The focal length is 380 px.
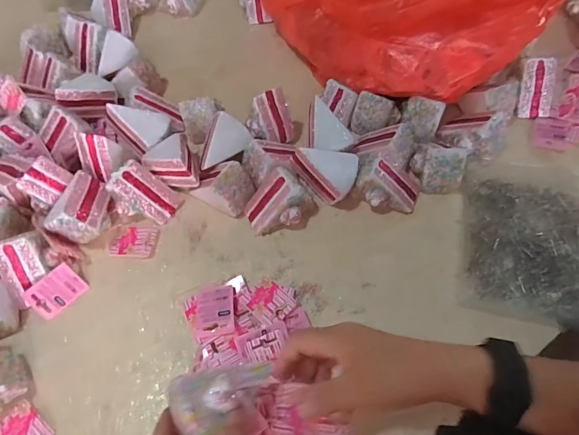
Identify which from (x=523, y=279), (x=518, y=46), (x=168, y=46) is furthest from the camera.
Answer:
(x=168, y=46)

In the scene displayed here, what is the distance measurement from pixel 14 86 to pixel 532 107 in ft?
2.749

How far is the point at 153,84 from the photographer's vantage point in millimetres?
681

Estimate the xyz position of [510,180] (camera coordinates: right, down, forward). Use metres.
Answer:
(0.326, -0.054, 0.549)

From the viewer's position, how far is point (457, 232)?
51.6cm

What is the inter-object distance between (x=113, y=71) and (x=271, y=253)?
45.1 centimetres

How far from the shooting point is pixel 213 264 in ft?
1.732

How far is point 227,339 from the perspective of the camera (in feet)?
1.515

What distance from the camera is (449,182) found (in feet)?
1.728

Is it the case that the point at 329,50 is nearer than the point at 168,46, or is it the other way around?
the point at 329,50

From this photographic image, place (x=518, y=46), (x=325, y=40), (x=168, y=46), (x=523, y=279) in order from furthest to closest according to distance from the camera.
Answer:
1. (x=168, y=46)
2. (x=325, y=40)
3. (x=518, y=46)
4. (x=523, y=279)

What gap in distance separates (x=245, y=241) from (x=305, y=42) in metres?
0.360

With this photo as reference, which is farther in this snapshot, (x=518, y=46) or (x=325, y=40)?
(x=325, y=40)

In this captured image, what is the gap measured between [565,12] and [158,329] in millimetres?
952

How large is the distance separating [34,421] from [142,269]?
20.2cm

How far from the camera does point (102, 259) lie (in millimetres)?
541

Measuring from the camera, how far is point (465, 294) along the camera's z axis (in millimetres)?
478

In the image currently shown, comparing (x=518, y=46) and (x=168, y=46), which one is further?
(x=168, y=46)

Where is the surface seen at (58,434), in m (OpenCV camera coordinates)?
(-0.261, 0.245, 0.443)

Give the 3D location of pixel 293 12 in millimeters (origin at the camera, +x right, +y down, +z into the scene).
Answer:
(7, -352, 657)

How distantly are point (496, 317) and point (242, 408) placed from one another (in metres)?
0.321

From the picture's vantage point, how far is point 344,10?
574mm

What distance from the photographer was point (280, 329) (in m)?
0.448
